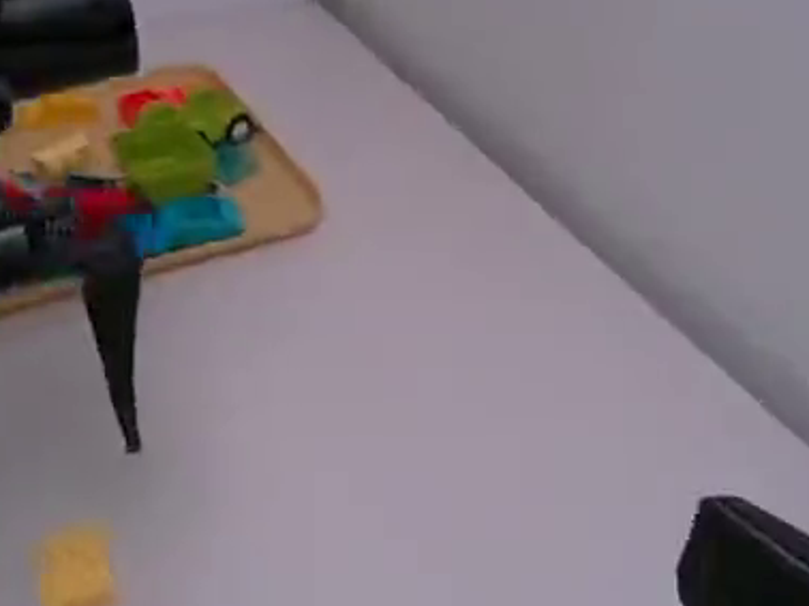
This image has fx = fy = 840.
sideways offset of the yellow block @ (78, 589) from fingertips: left by 3.8 inches
